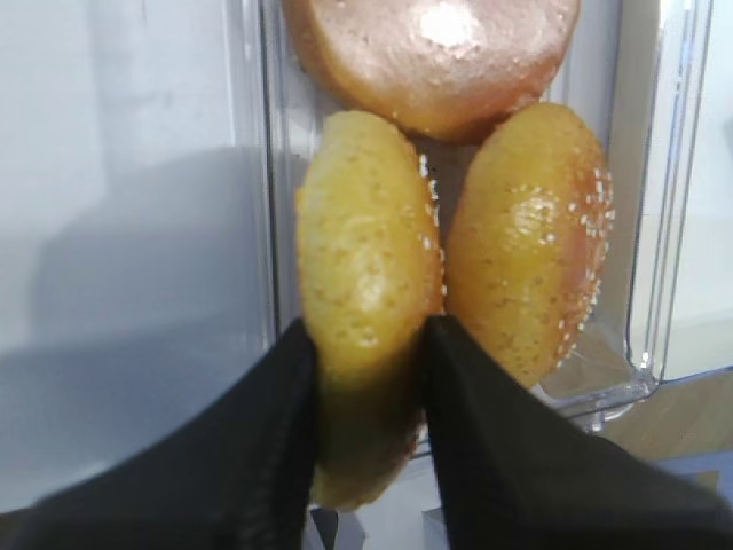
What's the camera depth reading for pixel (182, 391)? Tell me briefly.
0.182 m.

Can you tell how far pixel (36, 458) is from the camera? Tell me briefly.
0.170 m or so.

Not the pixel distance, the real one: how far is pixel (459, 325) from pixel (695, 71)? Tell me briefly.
Best guess: 0.187 m.

